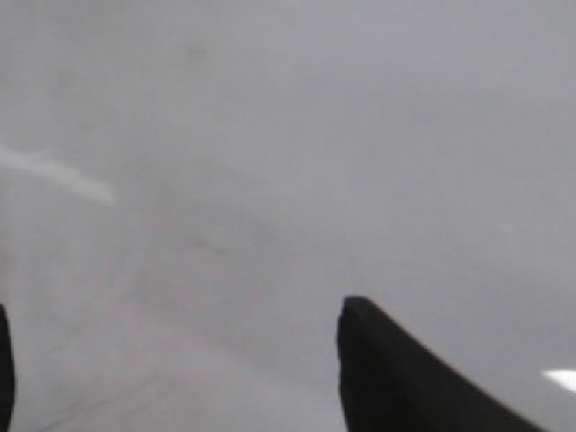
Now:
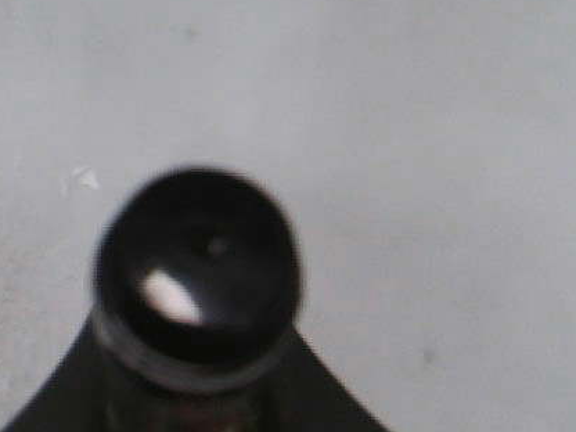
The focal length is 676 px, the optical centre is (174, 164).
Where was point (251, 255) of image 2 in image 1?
moved
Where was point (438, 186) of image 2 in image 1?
out of view
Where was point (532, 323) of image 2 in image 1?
[244, 1]
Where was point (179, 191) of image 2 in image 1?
moved
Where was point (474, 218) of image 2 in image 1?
out of view
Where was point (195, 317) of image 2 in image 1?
moved
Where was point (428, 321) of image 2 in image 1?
[179, 38]
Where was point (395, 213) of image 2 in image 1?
out of view
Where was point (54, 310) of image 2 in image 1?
out of view
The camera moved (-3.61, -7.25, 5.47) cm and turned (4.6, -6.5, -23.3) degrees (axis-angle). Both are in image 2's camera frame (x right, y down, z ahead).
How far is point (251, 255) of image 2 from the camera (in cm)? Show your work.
Same point in image 1: it moved, so can't triangulate
Estimated depth ≈ 6.8 cm
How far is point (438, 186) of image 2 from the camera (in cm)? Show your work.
Same point in image 1: out of view, so can't triangulate
Estimated depth ≈ 24.2 cm
